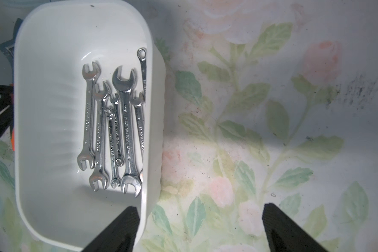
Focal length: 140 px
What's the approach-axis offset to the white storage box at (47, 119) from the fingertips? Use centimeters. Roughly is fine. about 10 cm
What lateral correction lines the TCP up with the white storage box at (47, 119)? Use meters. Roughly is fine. left by 0.19 m
